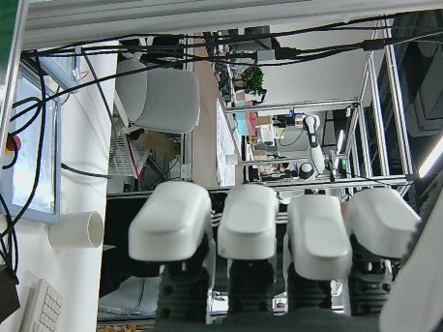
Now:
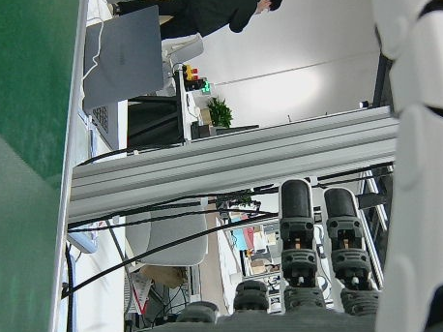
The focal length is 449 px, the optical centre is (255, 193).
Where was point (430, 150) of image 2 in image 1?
moved
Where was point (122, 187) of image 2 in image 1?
[82, 21]
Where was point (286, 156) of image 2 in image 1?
[217, 7]
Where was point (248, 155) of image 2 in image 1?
[185, 3]
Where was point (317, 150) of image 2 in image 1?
[242, 4]
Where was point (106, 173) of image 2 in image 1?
[70, 8]
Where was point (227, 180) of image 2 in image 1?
[167, 23]
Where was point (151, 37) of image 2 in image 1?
out of view
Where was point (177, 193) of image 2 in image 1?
[126, 30]
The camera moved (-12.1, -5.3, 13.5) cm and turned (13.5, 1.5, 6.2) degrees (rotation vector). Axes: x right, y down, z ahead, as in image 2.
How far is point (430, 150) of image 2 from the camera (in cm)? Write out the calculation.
Same point in image 1: it moved, so can't triangulate
Depth ≈ 7.5 cm
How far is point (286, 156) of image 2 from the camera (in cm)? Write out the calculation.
Same point in image 1: (217, 7)
Lens distortion: small
With the camera's turn undone = (217, 7) rotated by (-13.5, -1.5, -6.2) degrees = (195, 127)
Shift in x = 195 − 286 = -91 px
Pixels from centre = 195 − 255 = -60 px
Depth = (focal length × move right − pixels from centre × move ahead) / shift = (449 × (-12.1) − (-60) × 13.5) / (-91) = (-5432.9 − (-810)) / (-91) = -4622.9 / (-91) = 50.8 cm
